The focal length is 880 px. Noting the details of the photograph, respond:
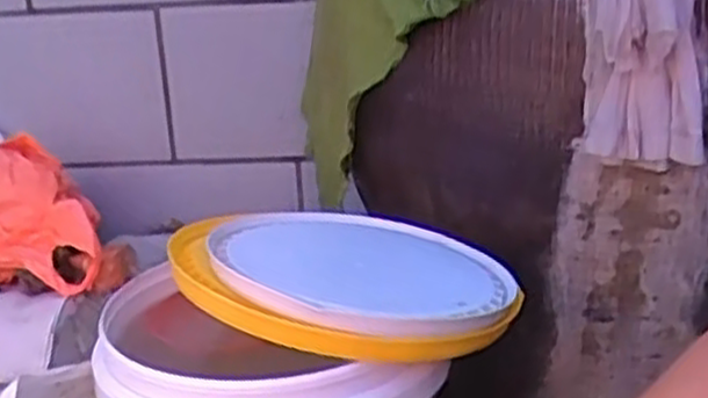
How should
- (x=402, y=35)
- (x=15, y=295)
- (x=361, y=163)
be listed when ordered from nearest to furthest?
(x=402, y=35)
(x=361, y=163)
(x=15, y=295)

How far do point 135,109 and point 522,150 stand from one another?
85.5cm

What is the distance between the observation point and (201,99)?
143.8cm

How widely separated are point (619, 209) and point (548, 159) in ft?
0.26

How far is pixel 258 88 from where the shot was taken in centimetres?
141.4

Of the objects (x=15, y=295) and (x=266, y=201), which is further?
(x=266, y=201)

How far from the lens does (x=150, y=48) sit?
140.4 centimetres

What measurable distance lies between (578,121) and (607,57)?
0.285ft

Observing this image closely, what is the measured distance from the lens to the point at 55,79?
1462 mm

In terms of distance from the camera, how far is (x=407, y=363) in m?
0.66

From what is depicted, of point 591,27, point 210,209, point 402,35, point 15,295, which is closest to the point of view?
point 591,27

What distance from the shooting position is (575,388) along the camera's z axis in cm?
95.4

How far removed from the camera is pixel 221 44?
1.39 metres

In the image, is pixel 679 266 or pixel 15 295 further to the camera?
pixel 15 295

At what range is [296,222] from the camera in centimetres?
83.6

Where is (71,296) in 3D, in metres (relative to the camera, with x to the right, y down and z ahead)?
(-0.381, 0.131, 1.177)

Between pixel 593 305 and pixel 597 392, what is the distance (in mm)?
152

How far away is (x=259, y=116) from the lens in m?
1.43

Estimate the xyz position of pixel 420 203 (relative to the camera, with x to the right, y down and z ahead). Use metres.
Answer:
(0.069, 0.005, 0.905)

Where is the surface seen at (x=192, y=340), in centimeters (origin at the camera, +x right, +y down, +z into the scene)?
(-14.5, 12.7, 78.6)

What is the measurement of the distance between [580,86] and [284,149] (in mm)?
760

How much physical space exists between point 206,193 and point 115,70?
0.26 metres

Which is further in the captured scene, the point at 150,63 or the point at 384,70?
the point at 150,63
